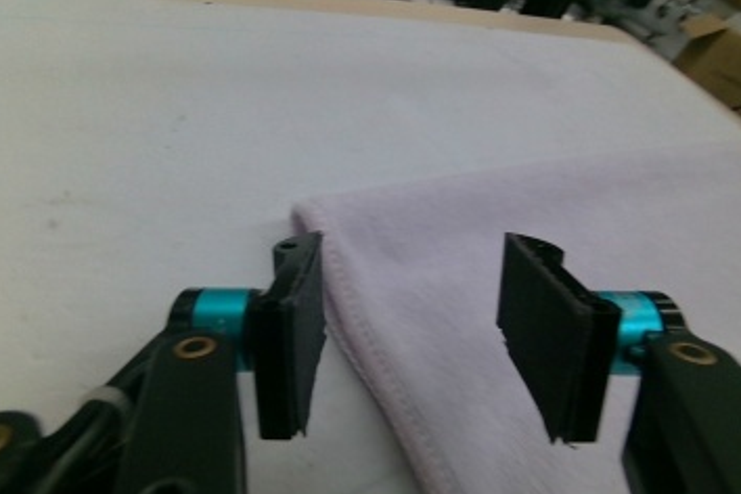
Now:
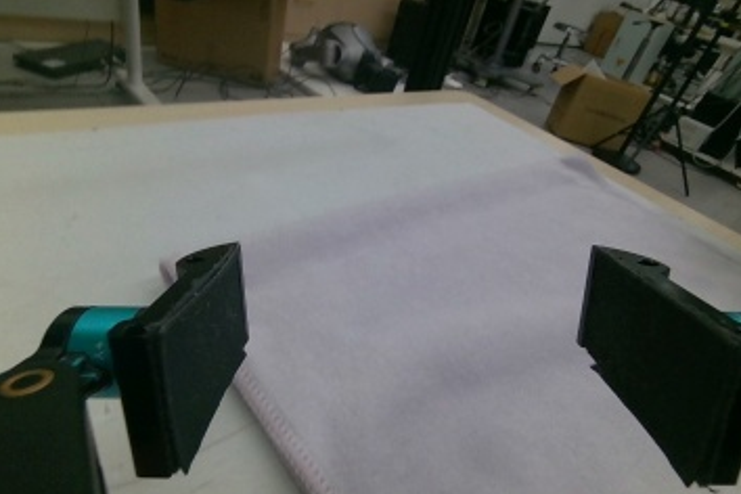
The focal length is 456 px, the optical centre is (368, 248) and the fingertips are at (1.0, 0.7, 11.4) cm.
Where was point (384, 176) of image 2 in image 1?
[545, 126]
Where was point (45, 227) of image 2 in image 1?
[146, 127]
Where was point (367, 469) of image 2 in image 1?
out of view
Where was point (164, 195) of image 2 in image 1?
[289, 108]
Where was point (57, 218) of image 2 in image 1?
[161, 118]
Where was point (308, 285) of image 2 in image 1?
[470, 270]
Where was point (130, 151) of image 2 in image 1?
[250, 41]
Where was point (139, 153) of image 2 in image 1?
[260, 45]
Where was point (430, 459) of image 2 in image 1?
out of view
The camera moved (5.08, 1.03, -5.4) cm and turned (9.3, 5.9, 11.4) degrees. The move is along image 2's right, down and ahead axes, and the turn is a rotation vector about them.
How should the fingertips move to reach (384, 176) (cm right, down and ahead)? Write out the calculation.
In image 1: (545, 126)
Lens distortion: small
Without the rotation = (545, 126) rotated by (-9.3, -5.9, -11.4) degrees = (470, 179)
Disparity in x = 470 - 384 = 86 px
Pixels from centre = 470 - 368 = 102 px
Depth = (focal length * move right - pixels from centre * move ahead) / disparity = (456 * 5.08 - 102 * (-5.4)) / 86 = (2316.48 - (-550.8)) / 86 = 2867.28 / 86 = 33.3 cm
Right of the camera = (x - centre x) * depth / focal length = (384 - 368) * 33.3 / 456 = 1.2 cm
Down from the camera = (y - centre y) * depth / focal length = (176 - 248) * 33.3 / 456 = -5.3 cm
From the fingertips = (right, down, depth) - fingertips = (1.2, -5.3, 33.3) - (1.0, 0.7, 11.4) = (0.2, -6.0, 21.9) cm
Between the fingers? no
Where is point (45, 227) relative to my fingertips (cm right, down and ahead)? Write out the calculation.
In image 1: (146, 127)
Lens distortion: small, but the point shifts too little to triangulate reliably
Estimated depth ≈ 20.9 cm
Right of the camera ≈ -15.0 cm
Down from the camera ≈ -1.0 cm
From the fingertips = (right, down, depth) - fingertips = (-15.0, -1.0, 20.9) - (1.0, 0.7, 11.4) = (-16.0, -1.7, 9.5) cm
Between the fingers? no
